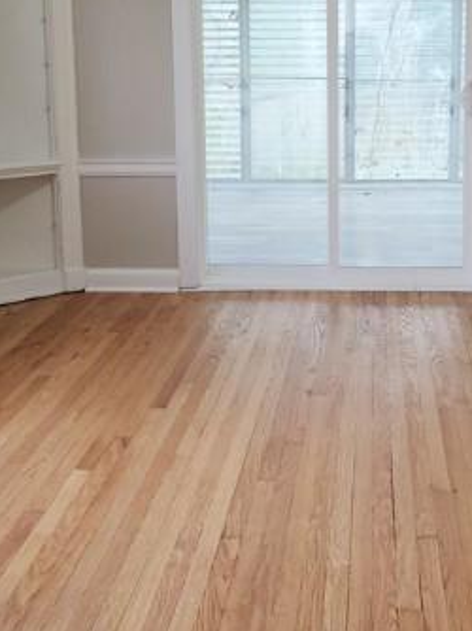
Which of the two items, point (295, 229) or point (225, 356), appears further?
point (295, 229)

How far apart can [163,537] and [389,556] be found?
24.5 inches

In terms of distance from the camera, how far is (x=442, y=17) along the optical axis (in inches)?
173

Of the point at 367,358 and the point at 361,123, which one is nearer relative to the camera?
the point at 367,358

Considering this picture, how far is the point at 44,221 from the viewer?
4770 mm

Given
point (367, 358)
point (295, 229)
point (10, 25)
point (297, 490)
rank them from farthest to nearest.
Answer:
point (295, 229) → point (10, 25) → point (367, 358) → point (297, 490)

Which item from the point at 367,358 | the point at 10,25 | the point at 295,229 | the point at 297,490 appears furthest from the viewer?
the point at 295,229

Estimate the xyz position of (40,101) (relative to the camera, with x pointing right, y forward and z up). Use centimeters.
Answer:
(-105, 458, 116)

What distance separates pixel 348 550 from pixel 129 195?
9.02 ft

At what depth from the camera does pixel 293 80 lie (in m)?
4.68

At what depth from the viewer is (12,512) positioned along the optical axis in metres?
2.69

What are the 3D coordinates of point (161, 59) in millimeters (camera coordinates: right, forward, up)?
(-401, 4448, 1362)

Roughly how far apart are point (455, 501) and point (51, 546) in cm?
116

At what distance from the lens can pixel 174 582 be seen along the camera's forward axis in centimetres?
233

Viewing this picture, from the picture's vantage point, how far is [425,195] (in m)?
5.05

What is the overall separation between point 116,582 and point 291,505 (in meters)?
0.57

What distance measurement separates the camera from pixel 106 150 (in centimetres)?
463

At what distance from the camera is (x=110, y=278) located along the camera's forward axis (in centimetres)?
482

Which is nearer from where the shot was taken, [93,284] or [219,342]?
[219,342]

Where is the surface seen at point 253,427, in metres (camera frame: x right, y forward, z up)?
(0.07, 3.17, -0.38)

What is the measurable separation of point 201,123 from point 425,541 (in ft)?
9.05

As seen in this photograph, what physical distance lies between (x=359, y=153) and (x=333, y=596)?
9.83ft

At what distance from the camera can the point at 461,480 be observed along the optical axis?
2.74 metres
